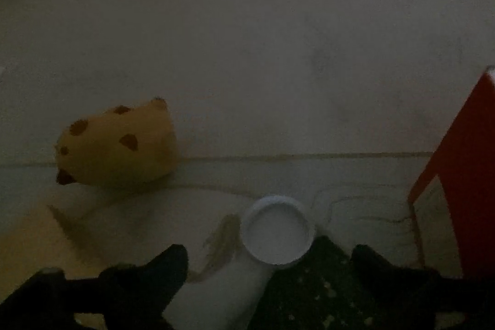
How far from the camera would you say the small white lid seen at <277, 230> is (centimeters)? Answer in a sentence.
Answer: The small white lid seen at <277, 230> lies at roughly 17.4 centimeters from the camera.
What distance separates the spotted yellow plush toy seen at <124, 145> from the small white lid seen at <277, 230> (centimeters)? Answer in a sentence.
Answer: The distance from the spotted yellow plush toy seen at <124, 145> to the small white lid seen at <277, 230> is 9.0 centimeters.
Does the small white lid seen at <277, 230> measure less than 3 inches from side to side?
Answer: Yes.
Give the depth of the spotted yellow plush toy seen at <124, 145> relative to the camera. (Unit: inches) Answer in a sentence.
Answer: From the lens, the spotted yellow plush toy seen at <124, 145> is about 6.3 inches away.
